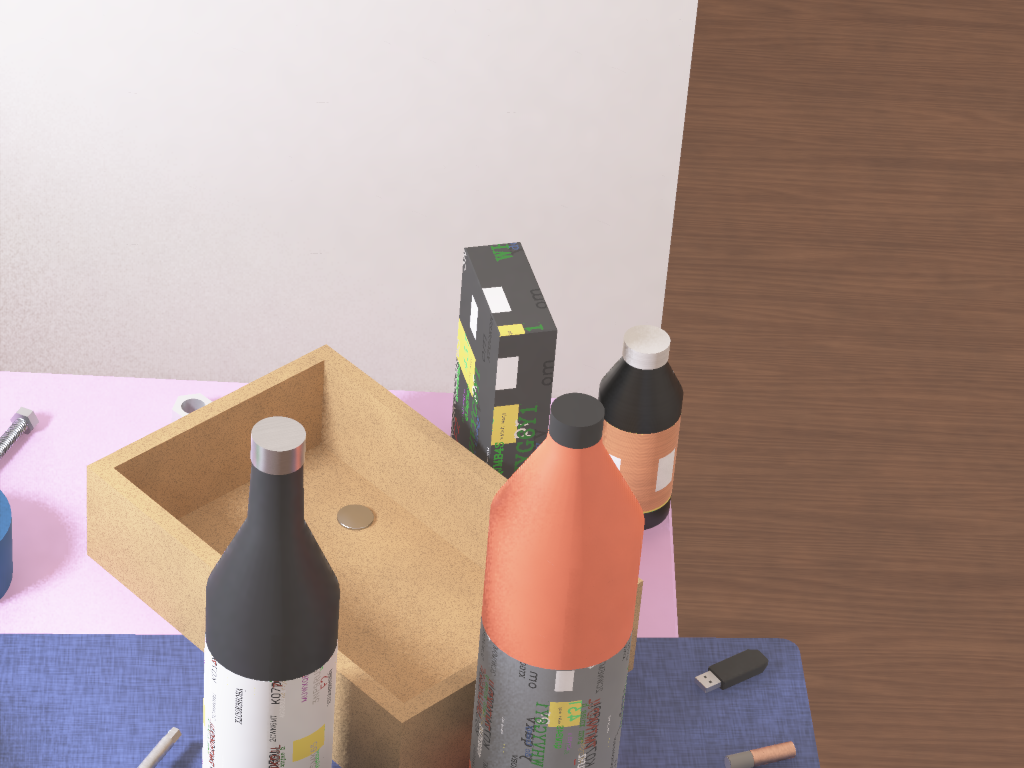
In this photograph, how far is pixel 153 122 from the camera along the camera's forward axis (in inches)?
106.34

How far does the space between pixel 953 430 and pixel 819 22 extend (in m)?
0.731

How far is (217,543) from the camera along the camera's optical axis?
8.125 feet

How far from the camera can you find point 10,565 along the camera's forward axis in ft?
7.972

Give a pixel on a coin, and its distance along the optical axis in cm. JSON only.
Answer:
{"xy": [355, 517], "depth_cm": 250.2}

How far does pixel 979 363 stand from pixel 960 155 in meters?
0.367

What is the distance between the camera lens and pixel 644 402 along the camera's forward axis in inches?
96.64

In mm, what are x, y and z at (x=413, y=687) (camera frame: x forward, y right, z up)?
(2383, -61, -189)

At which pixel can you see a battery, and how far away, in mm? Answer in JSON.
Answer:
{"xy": [761, 756], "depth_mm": 2347}

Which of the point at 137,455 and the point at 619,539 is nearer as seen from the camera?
the point at 619,539

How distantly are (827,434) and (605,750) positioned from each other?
62.35 inches

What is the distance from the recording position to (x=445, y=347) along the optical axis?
9.282 feet

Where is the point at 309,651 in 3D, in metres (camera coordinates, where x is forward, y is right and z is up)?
(2.162, -0.114, -0.151)

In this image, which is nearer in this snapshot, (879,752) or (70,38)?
(70,38)

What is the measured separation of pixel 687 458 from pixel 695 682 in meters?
1.356

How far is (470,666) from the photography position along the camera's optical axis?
7.534 ft

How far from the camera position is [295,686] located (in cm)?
217.3

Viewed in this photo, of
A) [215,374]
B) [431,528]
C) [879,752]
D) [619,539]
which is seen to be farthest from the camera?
[879,752]

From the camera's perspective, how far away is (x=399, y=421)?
8.130 feet
